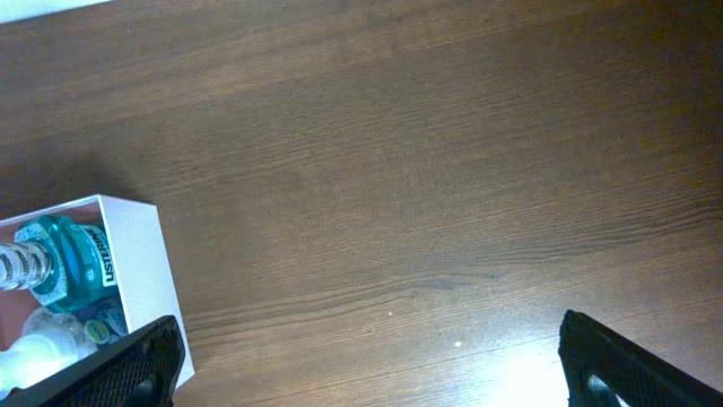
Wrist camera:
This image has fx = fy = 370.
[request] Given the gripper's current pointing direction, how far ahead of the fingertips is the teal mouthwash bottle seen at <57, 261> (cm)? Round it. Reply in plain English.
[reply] The along-axis distance from the fingertips to the teal mouthwash bottle seen at <57, 261> works out to 16 cm.
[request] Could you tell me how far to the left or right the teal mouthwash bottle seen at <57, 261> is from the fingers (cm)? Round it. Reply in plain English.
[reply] The lateral shift required before the jaws line up with the teal mouthwash bottle seen at <57, 261> is 23 cm to the left.
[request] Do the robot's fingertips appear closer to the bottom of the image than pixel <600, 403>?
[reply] No.
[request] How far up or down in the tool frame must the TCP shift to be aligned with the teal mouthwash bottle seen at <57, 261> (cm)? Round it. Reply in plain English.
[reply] For the arm to point straight at the teal mouthwash bottle seen at <57, 261>, its up/down shift in the tool frame is 9 cm down.
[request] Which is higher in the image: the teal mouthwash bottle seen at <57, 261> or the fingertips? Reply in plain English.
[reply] The teal mouthwash bottle seen at <57, 261> is higher in the image.
